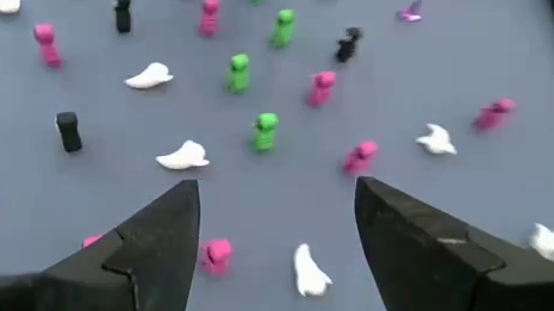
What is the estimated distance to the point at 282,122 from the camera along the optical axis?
29.9 centimetres

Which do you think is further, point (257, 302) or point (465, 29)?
point (465, 29)

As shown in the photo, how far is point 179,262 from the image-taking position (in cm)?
8.2

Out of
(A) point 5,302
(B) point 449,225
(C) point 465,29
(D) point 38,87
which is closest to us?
(A) point 5,302

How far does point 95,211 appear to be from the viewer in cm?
22.9

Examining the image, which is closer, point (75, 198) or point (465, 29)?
point (75, 198)

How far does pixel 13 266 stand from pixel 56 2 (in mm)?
214

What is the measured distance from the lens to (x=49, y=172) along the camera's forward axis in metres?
0.232

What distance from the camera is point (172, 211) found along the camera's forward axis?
0.264 feet

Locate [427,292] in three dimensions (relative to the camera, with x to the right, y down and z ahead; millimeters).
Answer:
(28, 26, 78)

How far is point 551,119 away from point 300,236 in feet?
0.925

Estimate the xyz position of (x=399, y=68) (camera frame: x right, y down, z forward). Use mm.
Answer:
(111, -80, 365)

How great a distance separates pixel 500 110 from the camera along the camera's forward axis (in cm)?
32.8

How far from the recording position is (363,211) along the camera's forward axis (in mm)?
104

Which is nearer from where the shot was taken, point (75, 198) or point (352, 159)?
point (75, 198)

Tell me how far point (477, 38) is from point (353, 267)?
0.298m

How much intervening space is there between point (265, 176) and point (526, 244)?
19.8 centimetres

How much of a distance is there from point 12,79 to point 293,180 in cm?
21.2

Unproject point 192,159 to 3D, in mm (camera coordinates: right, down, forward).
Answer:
(-56, 2, 253)

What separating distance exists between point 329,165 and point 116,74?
17.4 cm

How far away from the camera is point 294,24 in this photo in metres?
0.359

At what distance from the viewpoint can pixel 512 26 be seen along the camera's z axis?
0.448 m

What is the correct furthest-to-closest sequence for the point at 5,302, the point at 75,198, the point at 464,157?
the point at 464,157 → the point at 75,198 → the point at 5,302
